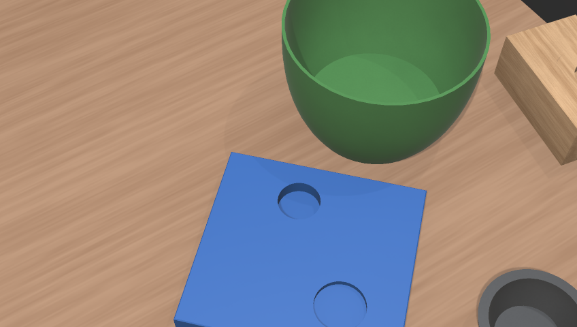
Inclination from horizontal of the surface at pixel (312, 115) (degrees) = 82
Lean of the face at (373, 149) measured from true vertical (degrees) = 13
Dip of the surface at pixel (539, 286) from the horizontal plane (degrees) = 73
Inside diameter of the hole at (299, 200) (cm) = 2.2
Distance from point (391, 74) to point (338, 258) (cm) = 13.0
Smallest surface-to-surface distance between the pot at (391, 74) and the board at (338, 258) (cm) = 1.2
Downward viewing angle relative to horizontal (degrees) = 55
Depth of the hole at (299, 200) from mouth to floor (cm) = 0.8
